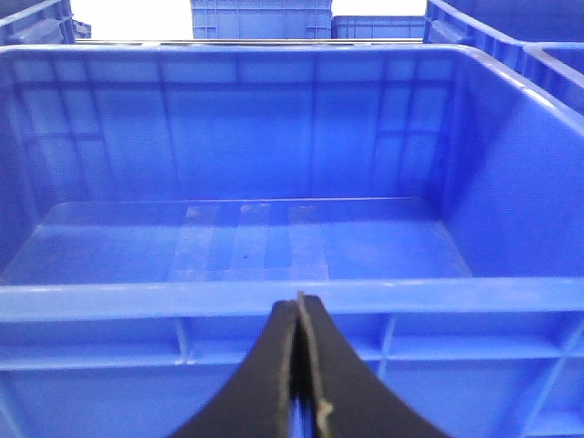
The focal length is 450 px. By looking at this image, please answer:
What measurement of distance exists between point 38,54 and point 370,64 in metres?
0.29

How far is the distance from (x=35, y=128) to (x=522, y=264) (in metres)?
0.43

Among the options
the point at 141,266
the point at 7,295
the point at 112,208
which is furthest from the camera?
the point at 112,208

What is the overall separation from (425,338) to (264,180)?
0.32m

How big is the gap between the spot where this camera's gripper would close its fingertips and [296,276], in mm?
262

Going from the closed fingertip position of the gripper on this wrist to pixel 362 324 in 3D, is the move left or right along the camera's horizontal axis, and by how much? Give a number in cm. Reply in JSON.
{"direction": "right", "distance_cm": 2.3}

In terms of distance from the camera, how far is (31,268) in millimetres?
384

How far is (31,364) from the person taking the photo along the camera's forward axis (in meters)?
0.16

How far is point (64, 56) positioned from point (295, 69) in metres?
0.20

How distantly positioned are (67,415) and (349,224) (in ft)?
1.00

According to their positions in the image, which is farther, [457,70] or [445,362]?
[457,70]

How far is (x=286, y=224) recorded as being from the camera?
438 millimetres

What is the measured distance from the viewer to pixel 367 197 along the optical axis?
477 millimetres

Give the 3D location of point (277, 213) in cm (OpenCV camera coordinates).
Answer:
(-1.8, 0.4, 45.4)

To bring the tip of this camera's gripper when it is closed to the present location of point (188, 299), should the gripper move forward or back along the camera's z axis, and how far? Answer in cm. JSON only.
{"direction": "forward", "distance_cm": 2.6}

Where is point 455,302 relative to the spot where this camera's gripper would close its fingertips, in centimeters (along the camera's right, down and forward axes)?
(5.1, -0.2, 2.8)

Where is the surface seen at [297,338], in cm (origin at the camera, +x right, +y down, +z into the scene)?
(0.1, 2.7, 9.5)

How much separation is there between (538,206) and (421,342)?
0.593ft

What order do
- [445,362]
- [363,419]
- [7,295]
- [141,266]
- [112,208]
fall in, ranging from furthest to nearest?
[112,208] → [141,266] → [445,362] → [7,295] → [363,419]

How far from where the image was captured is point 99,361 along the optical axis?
0.514 ft

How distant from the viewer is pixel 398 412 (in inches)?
2.63

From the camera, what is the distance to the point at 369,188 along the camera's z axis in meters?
0.47

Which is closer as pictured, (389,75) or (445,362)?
(445,362)

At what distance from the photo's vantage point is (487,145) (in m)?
0.36

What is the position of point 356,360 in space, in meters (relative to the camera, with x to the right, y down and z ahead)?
(0.011, 0.028, 0.083)

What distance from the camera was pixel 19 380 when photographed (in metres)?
0.17

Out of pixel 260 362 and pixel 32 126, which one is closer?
pixel 260 362
